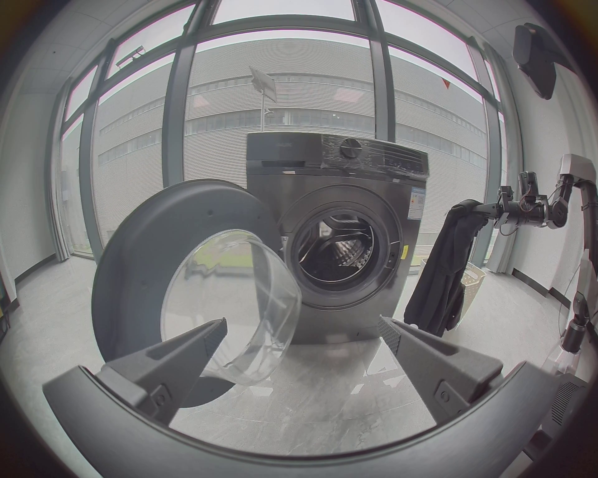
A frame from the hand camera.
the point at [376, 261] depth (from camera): 55 cm
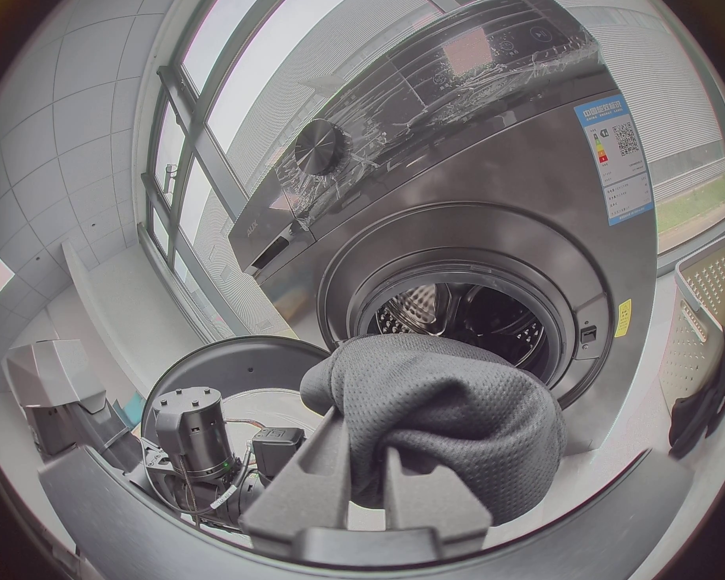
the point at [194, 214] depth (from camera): 159 cm
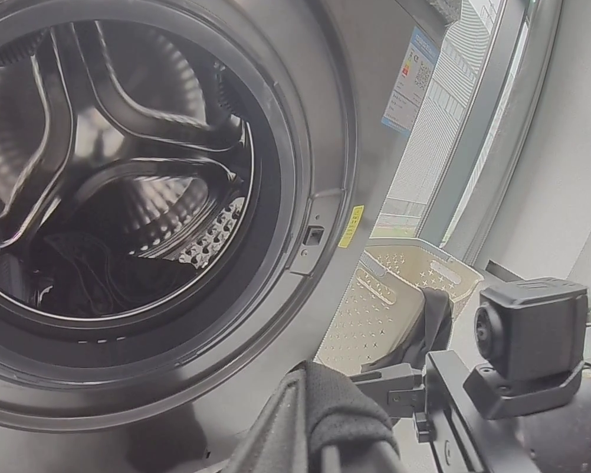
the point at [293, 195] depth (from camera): 28 cm
